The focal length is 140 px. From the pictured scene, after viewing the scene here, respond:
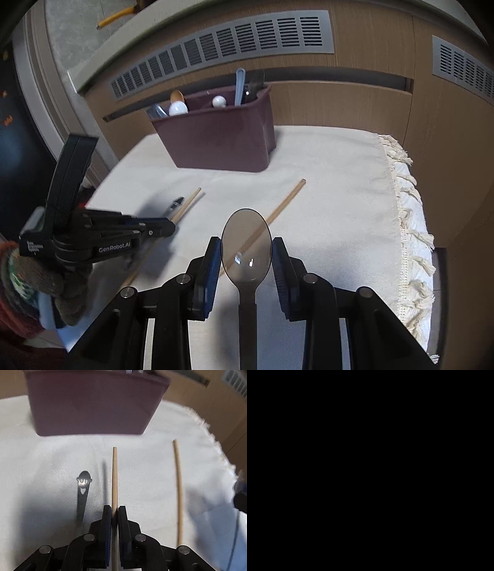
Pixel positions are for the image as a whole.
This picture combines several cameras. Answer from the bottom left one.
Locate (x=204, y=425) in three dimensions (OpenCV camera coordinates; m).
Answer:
(0.229, -0.125, 0.336)

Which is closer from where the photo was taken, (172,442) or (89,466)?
(89,466)

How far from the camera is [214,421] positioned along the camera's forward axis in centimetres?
47.6

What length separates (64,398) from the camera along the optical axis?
0.472 ft

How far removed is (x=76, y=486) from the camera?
0.522 feet

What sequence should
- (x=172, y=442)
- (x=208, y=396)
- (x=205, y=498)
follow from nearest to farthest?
(x=205, y=498), (x=172, y=442), (x=208, y=396)

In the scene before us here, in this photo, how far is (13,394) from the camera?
0.682 ft

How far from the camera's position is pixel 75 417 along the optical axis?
17.4 cm

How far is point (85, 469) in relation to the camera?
17.4 centimetres

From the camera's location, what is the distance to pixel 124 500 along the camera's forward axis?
6.56 inches

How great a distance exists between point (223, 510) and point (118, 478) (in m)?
0.196

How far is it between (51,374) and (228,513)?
33.8cm

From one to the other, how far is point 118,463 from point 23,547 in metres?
0.159

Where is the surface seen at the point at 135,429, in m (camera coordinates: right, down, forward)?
(0.019, -0.066, 0.225)

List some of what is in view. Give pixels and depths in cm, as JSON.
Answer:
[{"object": "smiley-face cut-out", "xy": [83, 491], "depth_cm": 15.8}, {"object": "pale wooden chopstick", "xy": [114, 477], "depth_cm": 15.2}]

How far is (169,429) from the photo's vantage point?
0.895 ft

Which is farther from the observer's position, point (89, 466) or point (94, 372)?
point (89, 466)

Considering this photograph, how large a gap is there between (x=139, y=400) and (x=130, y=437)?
0.222 ft
